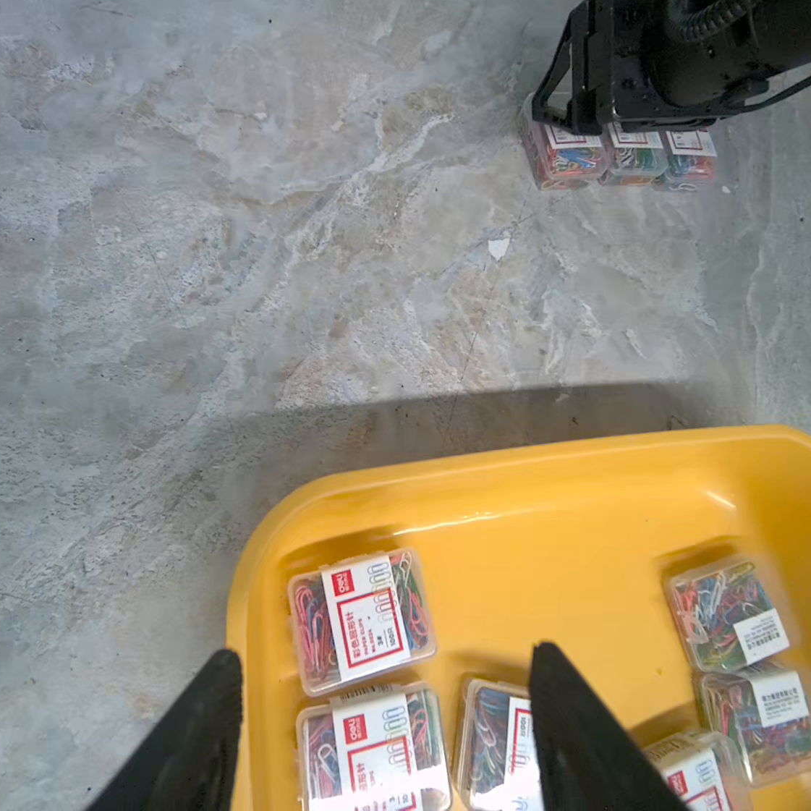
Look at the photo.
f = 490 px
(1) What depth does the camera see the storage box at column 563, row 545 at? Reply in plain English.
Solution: Close to 0.298m.
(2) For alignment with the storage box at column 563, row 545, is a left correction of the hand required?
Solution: No.
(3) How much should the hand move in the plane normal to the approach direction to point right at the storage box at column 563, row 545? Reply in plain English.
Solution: Shift 0.109m to the right and 0.128m down.
